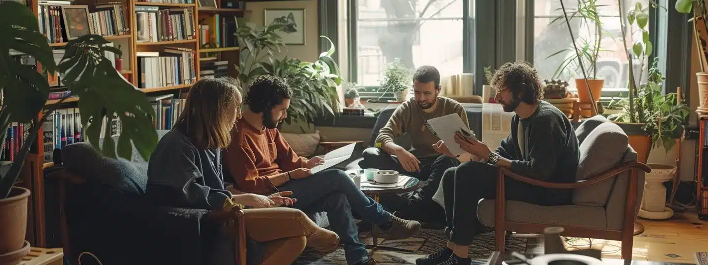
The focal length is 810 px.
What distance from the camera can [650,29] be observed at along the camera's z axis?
5741 mm

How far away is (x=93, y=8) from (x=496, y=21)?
279 centimetres

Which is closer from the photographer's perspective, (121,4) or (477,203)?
(477,203)

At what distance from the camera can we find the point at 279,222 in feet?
10.7

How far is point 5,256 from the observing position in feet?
7.52

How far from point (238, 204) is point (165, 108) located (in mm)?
2044

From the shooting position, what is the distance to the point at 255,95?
3.95m

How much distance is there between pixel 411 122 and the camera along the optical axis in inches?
200

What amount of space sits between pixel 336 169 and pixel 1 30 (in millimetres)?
2005

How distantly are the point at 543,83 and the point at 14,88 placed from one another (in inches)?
164

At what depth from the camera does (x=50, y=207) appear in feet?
11.9

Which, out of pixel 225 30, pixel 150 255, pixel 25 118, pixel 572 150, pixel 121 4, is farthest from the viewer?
pixel 225 30

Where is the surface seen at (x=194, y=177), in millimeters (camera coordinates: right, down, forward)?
(-650, 185, 3308)

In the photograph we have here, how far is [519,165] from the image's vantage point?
3863mm

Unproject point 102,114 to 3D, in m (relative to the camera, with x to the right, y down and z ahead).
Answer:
(-0.73, -0.05, 2.35)

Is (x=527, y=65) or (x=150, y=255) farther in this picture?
(x=527, y=65)

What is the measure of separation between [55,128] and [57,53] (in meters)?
0.39

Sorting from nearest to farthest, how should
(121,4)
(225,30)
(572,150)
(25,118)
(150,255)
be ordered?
(25,118)
(150,255)
(572,150)
(121,4)
(225,30)

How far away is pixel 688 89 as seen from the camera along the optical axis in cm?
556

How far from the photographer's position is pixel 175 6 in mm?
5445

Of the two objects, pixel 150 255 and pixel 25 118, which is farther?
pixel 150 255

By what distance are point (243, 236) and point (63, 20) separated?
1803mm

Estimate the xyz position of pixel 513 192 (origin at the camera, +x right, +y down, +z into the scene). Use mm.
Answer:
(774, 294, 3945)
